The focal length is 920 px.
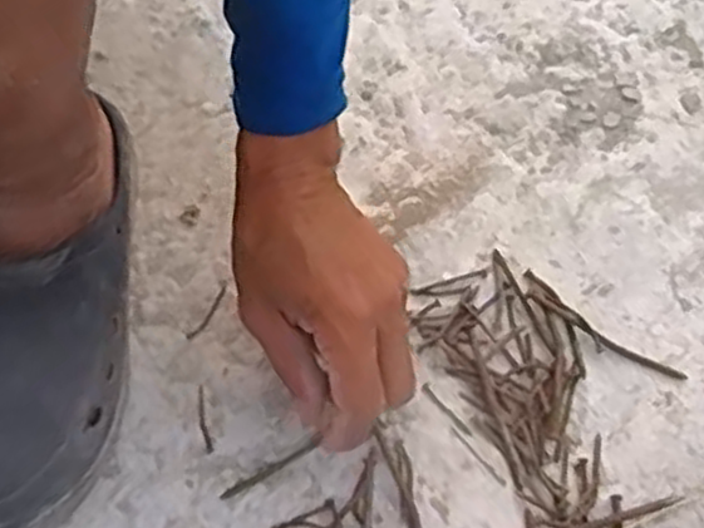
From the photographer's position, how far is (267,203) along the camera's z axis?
0.43 metres

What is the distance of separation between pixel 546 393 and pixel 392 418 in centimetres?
8.6

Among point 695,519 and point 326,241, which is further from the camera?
point 695,519

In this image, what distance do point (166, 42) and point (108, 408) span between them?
10.55 inches

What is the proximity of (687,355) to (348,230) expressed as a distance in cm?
21.4

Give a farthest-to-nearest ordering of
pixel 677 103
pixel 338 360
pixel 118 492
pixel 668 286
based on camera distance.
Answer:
pixel 677 103 > pixel 668 286 > pixel 118 492 > pixel 338 360

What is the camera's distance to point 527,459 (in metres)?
0.49

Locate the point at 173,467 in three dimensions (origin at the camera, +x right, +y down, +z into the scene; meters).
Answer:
(-0.091, 0.104, 0.478)

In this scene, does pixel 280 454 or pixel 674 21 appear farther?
pixel 674 21

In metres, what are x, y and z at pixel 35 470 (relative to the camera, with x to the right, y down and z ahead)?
(-0.147, 0.096, 0.435)

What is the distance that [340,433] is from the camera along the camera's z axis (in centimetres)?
43.6

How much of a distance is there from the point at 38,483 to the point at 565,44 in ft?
1.39

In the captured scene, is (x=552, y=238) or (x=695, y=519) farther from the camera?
(x=552, y=238)

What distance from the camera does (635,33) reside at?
2.039ft

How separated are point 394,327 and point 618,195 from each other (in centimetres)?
20.3

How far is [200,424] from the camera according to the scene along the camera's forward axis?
49.1cm

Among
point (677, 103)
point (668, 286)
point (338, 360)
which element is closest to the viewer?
point (338, 360)

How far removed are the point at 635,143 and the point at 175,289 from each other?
0.987 ft

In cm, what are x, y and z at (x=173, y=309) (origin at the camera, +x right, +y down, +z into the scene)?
(-10.2, 2.5, 52.7)

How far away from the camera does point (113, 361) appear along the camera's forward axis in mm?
478

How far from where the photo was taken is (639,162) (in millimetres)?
572

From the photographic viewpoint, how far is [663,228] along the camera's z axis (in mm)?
553

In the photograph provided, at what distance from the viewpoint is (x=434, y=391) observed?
19.74 inches
